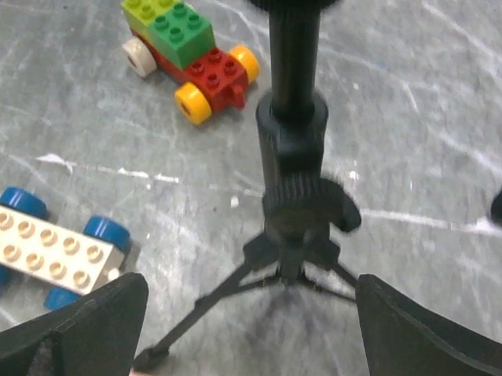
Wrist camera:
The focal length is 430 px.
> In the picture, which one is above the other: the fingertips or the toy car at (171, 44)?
the toy car at (171, 44)
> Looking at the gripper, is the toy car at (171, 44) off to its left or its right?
left
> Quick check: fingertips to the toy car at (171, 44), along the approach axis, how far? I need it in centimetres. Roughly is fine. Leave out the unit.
19
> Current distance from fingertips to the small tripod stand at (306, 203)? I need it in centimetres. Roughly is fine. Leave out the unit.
5
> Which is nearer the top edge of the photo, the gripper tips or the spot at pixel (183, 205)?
the spot at pixel (183, 205)
